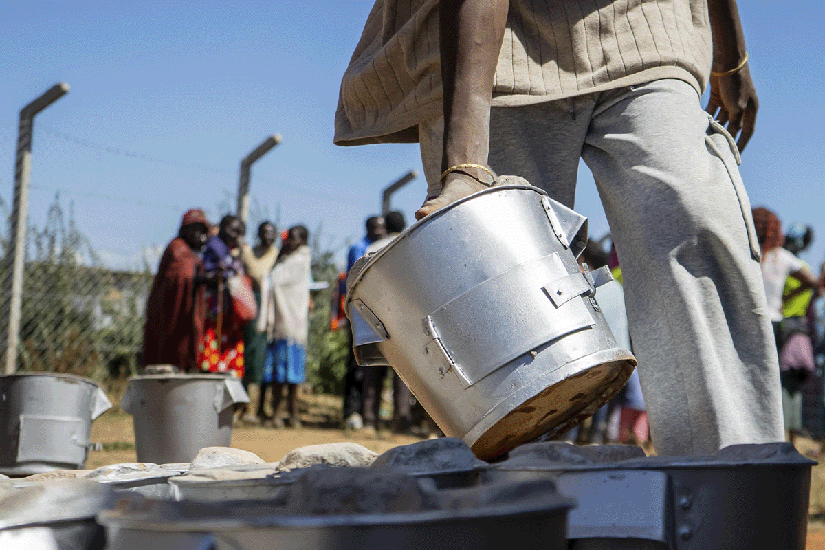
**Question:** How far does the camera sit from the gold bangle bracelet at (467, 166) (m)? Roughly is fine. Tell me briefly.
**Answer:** Around 1.6 meters.

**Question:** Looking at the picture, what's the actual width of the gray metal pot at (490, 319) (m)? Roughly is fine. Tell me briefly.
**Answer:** About 0.3 meters, judging by the image.

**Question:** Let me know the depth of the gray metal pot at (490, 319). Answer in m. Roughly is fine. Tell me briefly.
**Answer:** 1.5 meters.

